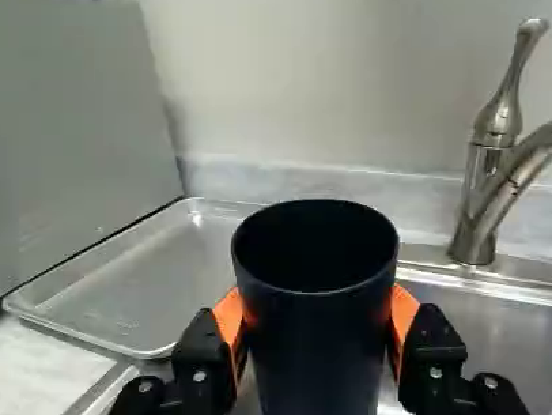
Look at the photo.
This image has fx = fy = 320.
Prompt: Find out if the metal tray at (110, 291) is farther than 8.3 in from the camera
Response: yes

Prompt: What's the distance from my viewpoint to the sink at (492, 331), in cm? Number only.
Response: 34.7

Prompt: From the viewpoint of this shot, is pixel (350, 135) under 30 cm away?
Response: no

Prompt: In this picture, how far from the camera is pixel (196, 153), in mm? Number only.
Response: 629

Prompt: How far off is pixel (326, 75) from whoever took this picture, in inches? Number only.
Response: 19.2

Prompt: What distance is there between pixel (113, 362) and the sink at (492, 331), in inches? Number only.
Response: 16.1

